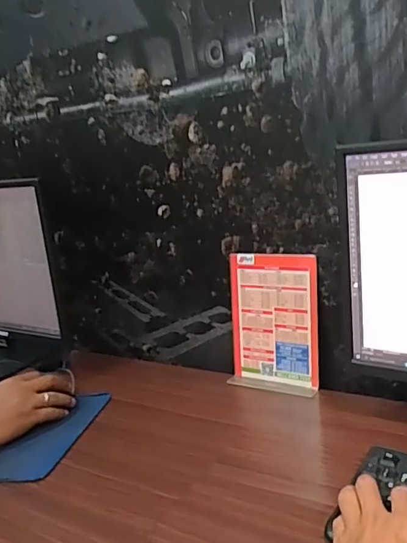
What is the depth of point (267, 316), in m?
0.738
